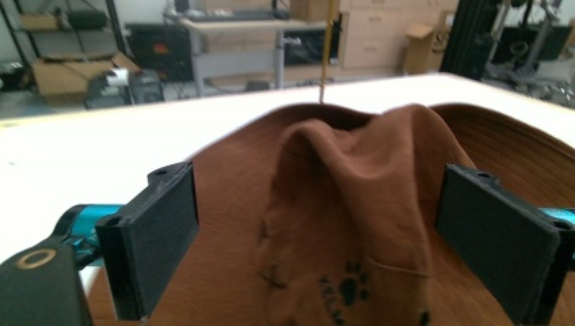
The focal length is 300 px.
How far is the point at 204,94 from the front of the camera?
1.91 metres

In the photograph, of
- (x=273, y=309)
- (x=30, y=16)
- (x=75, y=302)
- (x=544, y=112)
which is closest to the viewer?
(x=75, y=302)

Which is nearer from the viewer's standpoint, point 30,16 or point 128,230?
point 128,230

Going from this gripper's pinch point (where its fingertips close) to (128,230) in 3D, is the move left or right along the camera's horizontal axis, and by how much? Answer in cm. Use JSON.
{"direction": "left", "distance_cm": 4.3}

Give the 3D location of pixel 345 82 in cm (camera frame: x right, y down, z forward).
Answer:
(57.9, -81.5, 296.5)

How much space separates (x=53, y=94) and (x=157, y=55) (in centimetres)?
84.3

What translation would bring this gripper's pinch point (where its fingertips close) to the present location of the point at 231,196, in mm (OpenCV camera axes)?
(-56, 20, 129)

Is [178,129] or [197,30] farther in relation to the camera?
[197,30]

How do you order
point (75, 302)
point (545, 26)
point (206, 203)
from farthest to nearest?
point (545, 26) → point (206, 203) → point (75, 302)

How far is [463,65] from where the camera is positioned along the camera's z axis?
1.36m

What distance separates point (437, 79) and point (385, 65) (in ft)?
8.95

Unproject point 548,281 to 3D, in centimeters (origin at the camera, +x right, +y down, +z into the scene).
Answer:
(5.4, 2.5, 6.1)

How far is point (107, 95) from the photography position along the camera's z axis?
1.34 metres

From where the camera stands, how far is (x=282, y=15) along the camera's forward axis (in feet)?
5.41

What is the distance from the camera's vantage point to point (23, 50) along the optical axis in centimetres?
239.5

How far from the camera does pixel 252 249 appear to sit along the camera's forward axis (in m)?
0.20

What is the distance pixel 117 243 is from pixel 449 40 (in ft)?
5.24

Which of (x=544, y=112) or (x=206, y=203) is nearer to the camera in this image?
(x=206, y=203)

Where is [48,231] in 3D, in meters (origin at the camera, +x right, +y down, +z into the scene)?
(-0.184, 0.053, 0.224)

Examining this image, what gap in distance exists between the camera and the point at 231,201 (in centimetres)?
23.8

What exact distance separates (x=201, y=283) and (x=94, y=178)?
0.18 metres

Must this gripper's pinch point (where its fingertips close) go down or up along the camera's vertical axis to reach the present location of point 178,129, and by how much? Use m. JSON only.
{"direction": "up", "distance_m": 0.051}

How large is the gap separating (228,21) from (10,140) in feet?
4.40

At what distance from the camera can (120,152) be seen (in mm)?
331

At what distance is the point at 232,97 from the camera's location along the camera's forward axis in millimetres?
503

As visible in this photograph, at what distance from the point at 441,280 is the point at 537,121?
41.3 cm

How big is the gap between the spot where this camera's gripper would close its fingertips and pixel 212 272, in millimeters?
111
